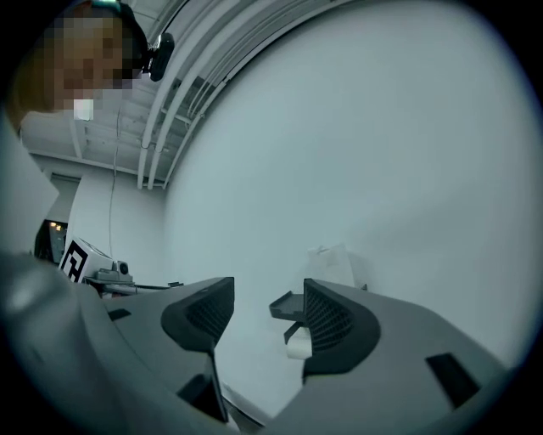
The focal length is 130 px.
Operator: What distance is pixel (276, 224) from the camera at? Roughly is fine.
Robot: approximately 36cm
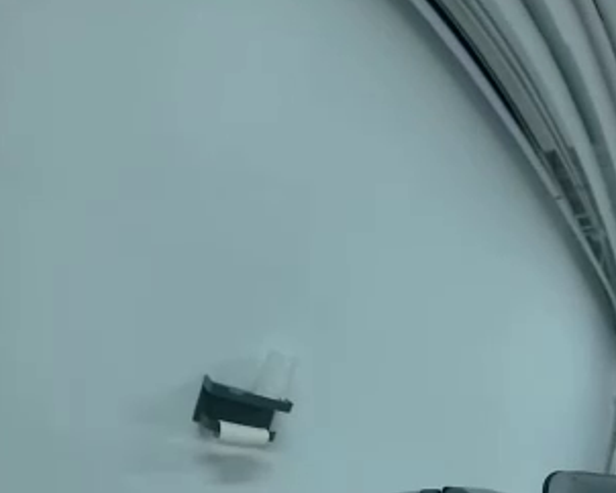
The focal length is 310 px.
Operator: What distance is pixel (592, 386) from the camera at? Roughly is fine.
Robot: approximately 183cm
